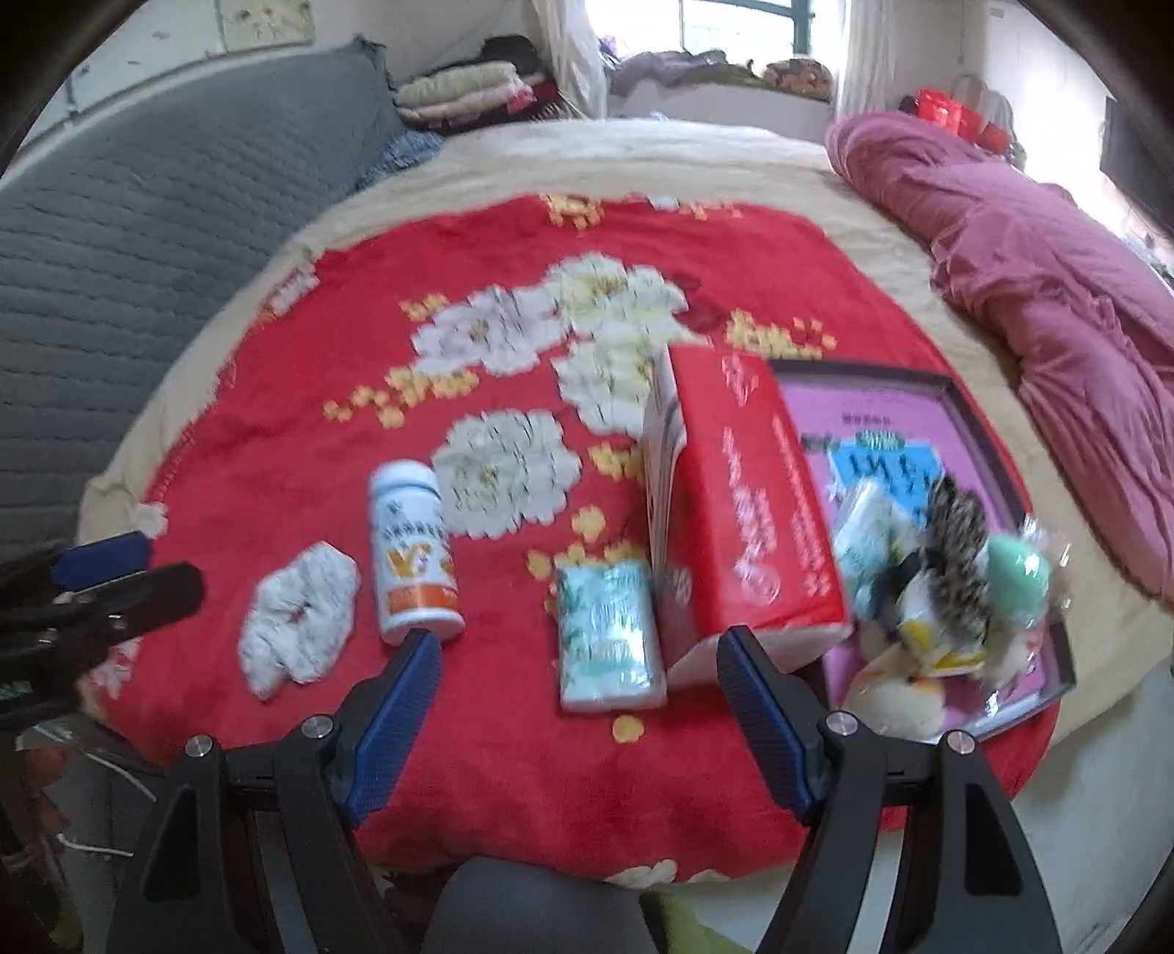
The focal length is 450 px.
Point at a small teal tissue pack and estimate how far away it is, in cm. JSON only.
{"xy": [610, 635], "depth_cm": 21.5}
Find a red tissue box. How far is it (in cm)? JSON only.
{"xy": [742, 529], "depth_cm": 18.3}
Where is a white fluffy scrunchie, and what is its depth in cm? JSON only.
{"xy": [298, 617], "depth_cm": 25.6}
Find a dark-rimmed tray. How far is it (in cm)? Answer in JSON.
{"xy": [962, 412], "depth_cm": 29.7}
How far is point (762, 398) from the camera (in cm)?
22.7
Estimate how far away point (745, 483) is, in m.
0.196
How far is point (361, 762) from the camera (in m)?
0.066
